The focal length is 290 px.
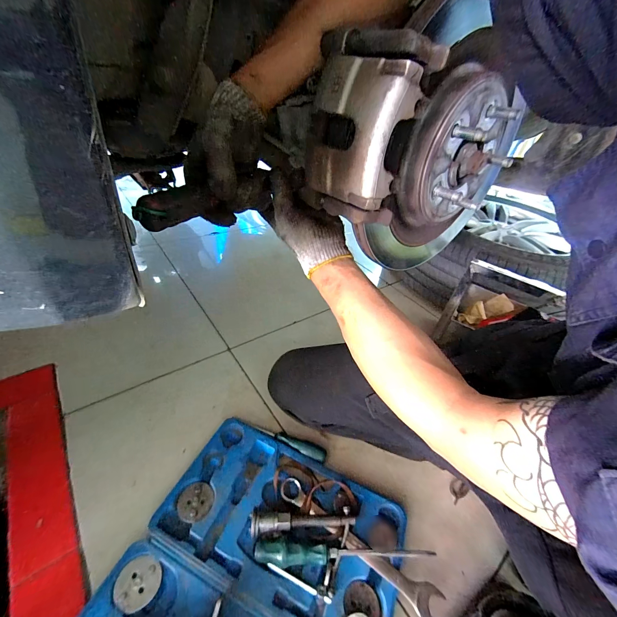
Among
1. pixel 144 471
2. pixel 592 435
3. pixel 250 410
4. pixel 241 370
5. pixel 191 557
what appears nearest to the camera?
pixel 592 435

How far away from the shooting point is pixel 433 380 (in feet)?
0.864

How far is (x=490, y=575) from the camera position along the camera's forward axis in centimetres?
42.2

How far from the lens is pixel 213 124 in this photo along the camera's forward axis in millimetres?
288

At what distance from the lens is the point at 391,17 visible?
0.880 feet

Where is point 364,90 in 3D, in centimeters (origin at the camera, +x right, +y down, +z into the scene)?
(4.8, -18.7, 24.8)

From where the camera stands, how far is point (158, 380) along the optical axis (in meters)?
0.602

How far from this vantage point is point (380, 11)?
0.271 meters

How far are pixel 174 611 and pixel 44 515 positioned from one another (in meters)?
0.245

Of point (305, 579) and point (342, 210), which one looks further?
point (305, 579)

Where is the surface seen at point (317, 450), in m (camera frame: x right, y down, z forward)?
(0.016, 0.253, 0.517)

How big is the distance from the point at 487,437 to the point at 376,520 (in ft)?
1.086

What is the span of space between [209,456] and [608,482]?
0.502m

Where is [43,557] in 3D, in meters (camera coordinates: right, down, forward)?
(-0.355, 0.335, 0.388)

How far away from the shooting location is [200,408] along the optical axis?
1.855 feet

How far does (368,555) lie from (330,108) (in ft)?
1.782

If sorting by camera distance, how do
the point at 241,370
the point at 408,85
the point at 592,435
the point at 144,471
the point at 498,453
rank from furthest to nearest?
the point at 241,370 → the point at 144,471 → the point at 408,85 → the point at 498,453 → the point at 592,435

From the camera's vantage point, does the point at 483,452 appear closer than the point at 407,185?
Yes

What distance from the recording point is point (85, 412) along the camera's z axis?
0.526 meters

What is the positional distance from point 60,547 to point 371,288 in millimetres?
551

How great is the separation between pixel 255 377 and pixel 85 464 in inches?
12.23

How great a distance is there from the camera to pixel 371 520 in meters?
0.437

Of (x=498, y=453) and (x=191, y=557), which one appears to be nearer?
(x=498, y=453)
